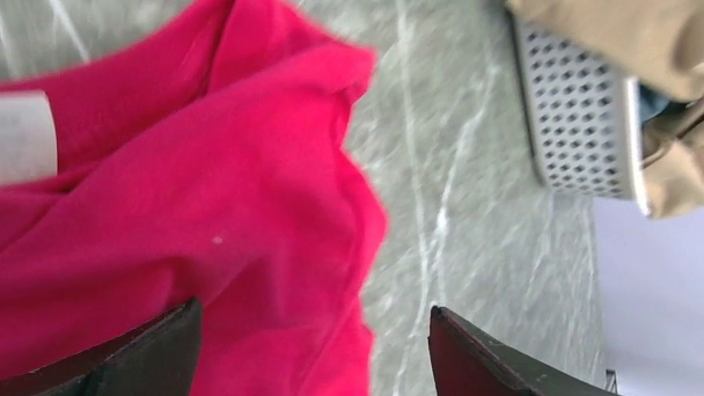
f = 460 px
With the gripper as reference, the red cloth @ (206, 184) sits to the left.
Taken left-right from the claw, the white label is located 74mm to the left.
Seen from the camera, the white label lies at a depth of 110mm.
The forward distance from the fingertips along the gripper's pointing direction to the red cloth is 35mm.
